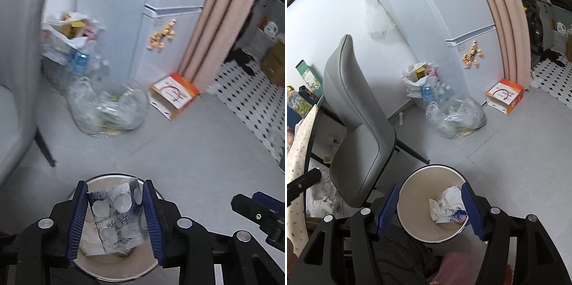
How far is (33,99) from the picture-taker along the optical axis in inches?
14.97

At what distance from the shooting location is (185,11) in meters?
0.801

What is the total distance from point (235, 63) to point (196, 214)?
1710 millimetres

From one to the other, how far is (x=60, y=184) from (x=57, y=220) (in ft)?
2.638

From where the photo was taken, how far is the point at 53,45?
2.603ft

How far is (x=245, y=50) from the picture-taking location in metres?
2.166

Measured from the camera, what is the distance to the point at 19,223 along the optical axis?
0.658 meters

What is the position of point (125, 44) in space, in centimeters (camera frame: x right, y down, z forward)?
(-6.9, -45.7, 85.7)

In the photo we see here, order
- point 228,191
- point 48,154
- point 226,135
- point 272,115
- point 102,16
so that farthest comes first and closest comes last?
point 272,115, point 226,135, point 228,191, point 102,16, point 48,154

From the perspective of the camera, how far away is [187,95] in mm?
1150

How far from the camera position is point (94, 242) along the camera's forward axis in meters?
0.121

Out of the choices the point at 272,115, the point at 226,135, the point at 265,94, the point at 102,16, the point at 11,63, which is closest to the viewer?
the point at 11,63

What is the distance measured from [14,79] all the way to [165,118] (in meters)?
0.888

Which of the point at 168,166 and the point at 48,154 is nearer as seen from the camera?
the point at 48,154

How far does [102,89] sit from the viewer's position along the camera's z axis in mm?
892

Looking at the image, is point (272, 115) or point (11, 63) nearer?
point (11, 63)

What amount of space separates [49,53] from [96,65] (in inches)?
9.68

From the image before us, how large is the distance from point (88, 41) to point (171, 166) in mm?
730

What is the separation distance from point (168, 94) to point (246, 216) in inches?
39.46

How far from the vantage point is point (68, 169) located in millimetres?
848

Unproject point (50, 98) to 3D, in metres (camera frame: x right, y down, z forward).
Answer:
(-0.510, -0.246, 1.018)

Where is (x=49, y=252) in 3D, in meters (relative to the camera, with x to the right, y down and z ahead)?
(-0.033, 0.041, 0.060)
